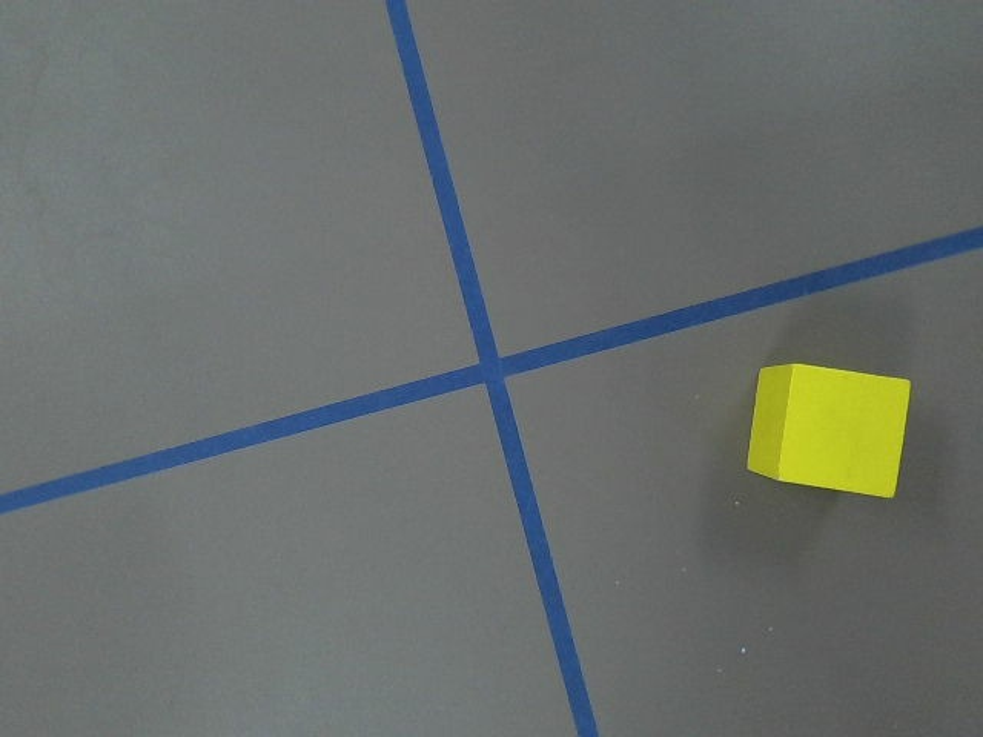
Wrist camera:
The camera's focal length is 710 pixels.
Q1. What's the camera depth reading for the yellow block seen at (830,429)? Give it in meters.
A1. about 0.302m

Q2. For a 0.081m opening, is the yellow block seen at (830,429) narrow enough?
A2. yes

